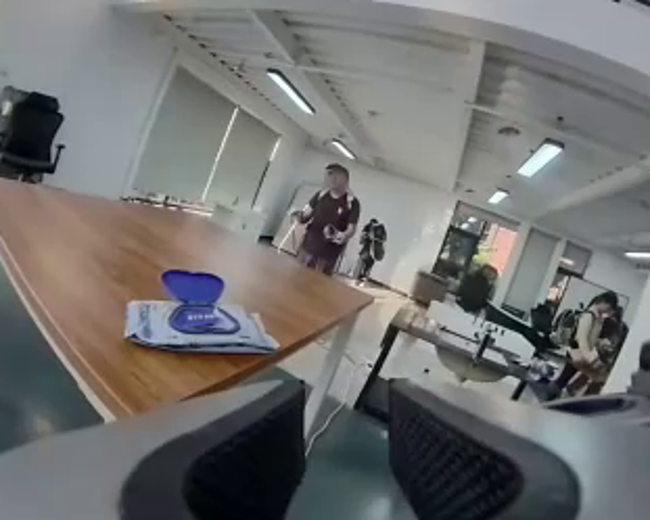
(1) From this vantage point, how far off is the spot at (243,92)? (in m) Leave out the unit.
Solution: 4.838
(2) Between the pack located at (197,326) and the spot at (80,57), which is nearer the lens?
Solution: pack located at (197,326)
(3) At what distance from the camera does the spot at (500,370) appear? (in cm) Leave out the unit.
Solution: 155.7
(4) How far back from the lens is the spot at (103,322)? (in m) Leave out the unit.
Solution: 0.394
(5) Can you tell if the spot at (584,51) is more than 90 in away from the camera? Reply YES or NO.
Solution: NO.
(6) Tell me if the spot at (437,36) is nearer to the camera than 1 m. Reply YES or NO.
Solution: NO.
